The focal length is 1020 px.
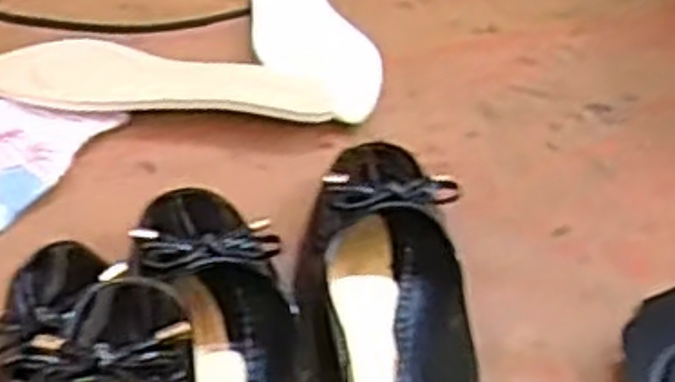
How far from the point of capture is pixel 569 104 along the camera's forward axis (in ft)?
2.34

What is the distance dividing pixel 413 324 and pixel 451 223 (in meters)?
0.09

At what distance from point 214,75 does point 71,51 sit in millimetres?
97

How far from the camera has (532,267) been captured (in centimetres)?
60.7

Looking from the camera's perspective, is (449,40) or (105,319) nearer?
(105,319)

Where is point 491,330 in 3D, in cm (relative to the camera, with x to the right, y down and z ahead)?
(8.4, 7.6, 57.2)

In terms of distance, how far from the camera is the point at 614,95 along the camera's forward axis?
0.73 meters

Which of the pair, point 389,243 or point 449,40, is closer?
point 389,243

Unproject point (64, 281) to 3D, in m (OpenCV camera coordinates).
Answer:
(-0.139, 0.046, 0.512)

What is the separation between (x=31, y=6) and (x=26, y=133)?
0.535 ft

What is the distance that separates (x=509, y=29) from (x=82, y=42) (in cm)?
31.6

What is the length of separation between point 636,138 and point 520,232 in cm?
13.3

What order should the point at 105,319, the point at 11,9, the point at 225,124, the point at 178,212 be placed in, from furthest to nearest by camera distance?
the point at 11,9 > the point at 225,124 > the point at 178,212 > the point at 105,319

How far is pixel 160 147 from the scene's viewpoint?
2.024 feet

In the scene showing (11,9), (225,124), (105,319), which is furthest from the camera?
(11,9)

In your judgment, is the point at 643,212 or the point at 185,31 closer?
the point at 643,212

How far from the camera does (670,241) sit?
2.077 feet

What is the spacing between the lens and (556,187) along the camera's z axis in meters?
0.65

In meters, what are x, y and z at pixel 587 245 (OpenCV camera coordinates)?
(0.148, 0.032, 0.622)

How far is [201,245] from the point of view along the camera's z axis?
506 mm

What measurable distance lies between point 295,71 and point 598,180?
20.7cm

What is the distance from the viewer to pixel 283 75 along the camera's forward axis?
2.233ft

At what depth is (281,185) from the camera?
0.61 m
